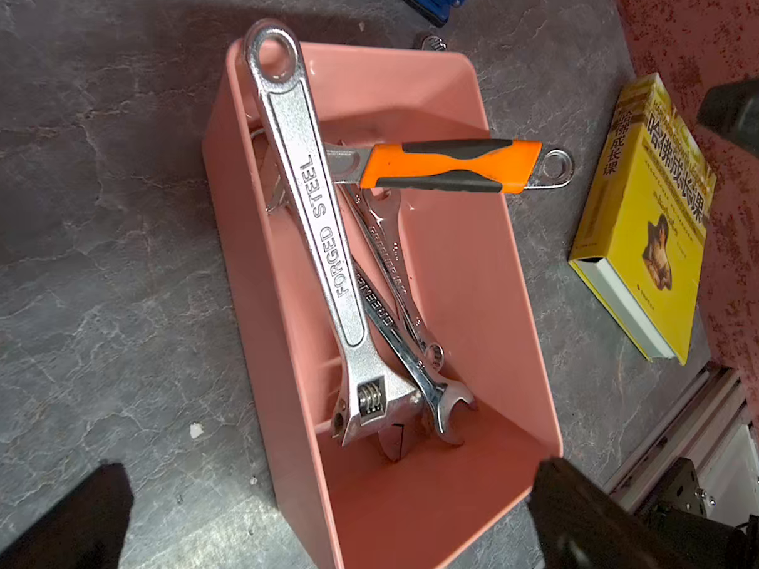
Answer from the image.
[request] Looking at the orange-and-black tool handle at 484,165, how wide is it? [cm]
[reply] Best guess: 2.6cm.
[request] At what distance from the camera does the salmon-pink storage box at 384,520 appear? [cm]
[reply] Estimated at 22.3cm.
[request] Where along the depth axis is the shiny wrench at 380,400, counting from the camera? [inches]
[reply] Roughly 10.1in.
